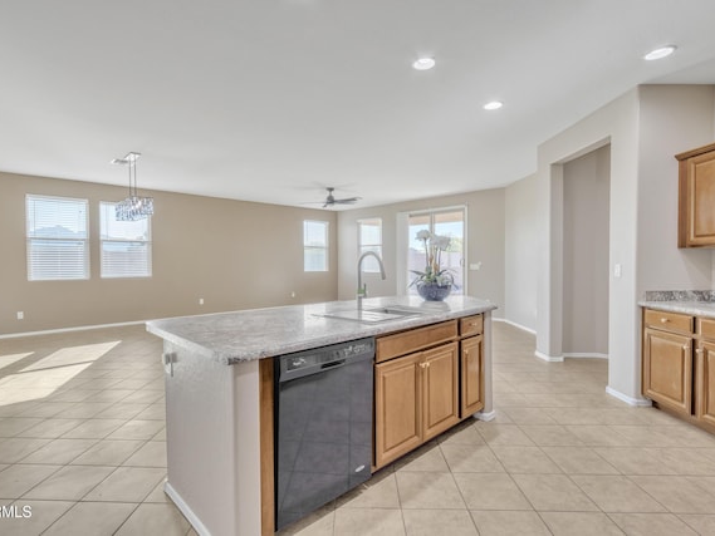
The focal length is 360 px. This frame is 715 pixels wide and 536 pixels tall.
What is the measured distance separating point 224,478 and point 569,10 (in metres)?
2.99

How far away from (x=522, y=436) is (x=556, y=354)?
2.22 m

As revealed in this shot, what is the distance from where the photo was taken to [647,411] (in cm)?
307

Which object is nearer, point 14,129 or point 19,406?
point 19,406

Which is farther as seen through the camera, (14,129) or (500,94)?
(14,129)

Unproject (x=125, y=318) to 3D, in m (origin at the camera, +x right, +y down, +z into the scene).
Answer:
(-4.43, 0.95, 6.78)

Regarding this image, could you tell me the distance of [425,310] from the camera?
262 centimetres

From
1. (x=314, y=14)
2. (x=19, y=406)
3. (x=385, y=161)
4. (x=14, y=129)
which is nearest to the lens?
(x=314, y=14)

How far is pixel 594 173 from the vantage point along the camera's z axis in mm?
4471

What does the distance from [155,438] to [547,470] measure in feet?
8.42

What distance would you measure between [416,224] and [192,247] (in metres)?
5.11

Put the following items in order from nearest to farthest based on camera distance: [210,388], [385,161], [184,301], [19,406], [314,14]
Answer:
[210,388] → [314,14] → [19,406] → [385,161] → [184,301]

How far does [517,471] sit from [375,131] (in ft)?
11.2

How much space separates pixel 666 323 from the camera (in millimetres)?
2938

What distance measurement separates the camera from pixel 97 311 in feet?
21.1

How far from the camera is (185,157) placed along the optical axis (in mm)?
4926

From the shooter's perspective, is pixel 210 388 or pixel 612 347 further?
pixel 612 347

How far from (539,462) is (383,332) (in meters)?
1.32

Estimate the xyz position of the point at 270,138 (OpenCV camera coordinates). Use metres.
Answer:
(-1.03, -1.53, 4.27)

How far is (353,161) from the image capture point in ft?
17.4

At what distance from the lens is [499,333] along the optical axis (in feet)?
20.5

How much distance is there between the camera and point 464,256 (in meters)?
7.91

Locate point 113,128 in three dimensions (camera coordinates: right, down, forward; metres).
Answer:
(-2.61, -1.49, 3.80)
